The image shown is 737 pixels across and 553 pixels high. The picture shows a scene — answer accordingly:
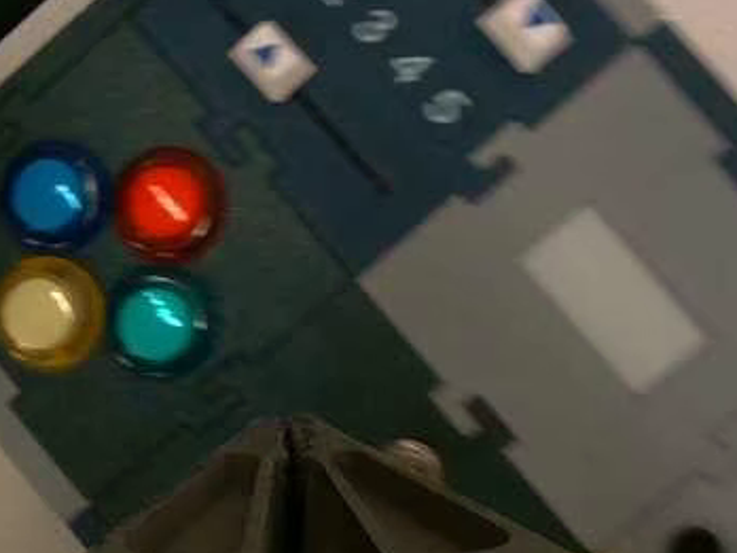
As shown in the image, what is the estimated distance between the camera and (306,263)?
252 millimetres

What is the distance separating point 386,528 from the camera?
9.6cm

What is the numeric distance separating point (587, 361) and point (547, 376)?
0.45 inches

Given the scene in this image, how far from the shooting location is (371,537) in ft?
0.302

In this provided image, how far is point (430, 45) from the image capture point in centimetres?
25.4

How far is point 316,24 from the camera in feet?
0.830

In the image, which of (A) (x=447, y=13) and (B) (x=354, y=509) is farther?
(A) (x=447, y=13)

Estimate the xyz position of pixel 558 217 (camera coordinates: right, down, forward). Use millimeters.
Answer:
(50, -16, 256)

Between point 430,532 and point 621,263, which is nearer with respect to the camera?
point 430,532

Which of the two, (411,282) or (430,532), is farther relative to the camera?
(411,282)

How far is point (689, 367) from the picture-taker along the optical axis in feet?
0.842

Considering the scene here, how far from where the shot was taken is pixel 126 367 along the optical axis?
24.8cm

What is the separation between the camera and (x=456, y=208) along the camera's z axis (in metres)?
0.255

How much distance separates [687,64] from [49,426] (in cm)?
20.3

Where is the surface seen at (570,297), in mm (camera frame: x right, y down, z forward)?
(54, 6, 256)

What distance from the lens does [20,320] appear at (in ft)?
0.792

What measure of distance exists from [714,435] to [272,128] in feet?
0.479

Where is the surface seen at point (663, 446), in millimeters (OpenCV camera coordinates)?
(78, 46, 256)

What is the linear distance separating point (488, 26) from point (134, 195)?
0.107 m

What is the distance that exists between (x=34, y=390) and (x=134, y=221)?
0.058 meters

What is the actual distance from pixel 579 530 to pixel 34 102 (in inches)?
7.63
